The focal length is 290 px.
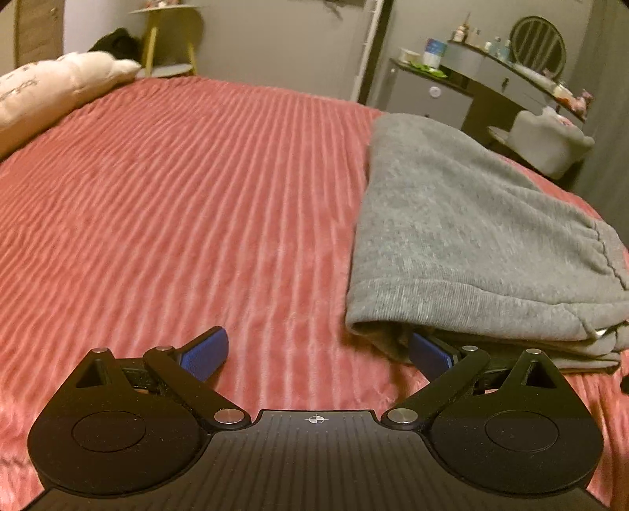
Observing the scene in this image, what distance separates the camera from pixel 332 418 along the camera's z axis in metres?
0.062

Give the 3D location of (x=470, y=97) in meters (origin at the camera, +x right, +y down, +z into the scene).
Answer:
(0.718, -0.767, 1.089)

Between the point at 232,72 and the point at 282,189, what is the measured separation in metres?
1.705

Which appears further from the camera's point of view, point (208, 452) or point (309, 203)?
point (309, 203)

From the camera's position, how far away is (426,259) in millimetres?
156

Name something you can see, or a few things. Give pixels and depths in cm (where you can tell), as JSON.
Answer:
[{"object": "grey cabinet", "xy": [433, 94], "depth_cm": 112.4}, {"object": "yellow side table", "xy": [152, 45], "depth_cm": 102.8}, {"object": "cream pillow", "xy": [47, 90]}, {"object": "pink ribbed bedspread", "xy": [197, 197], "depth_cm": 22.0}]

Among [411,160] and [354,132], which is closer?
[411,160]

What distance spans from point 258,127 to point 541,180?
1.951 feet

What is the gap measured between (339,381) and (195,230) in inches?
5.42

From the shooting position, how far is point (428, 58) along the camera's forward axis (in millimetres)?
1216

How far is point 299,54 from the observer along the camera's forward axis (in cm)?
139.5

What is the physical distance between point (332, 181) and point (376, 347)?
0.546ft

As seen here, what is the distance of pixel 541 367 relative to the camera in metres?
0.070

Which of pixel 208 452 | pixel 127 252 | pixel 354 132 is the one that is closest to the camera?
pixel 208 452

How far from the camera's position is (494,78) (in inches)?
39.24

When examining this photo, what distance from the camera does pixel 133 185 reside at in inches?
8.55

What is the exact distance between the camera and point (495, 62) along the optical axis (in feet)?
3.085

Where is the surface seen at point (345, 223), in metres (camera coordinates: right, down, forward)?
(0.022, -0.030, 0.231)
